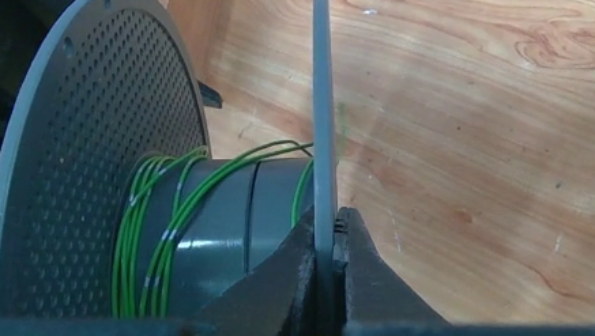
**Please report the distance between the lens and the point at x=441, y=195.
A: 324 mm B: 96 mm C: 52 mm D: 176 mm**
A

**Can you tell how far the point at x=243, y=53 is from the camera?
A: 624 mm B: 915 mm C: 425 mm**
C

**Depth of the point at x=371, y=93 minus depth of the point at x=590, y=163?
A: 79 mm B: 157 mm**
A

